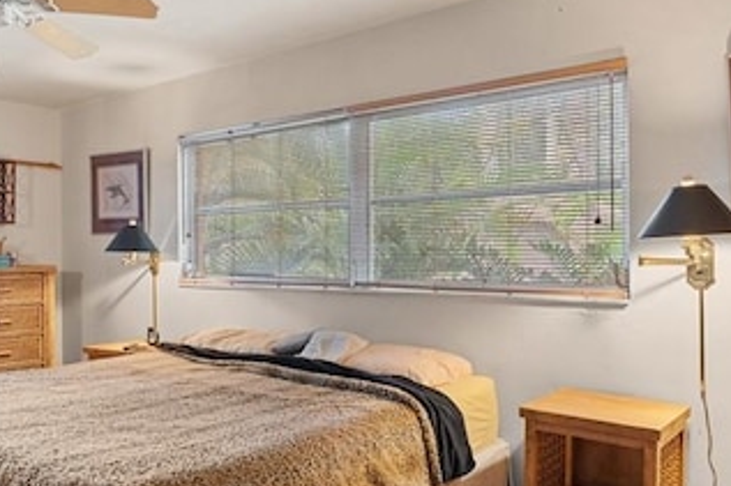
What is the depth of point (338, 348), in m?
3.20
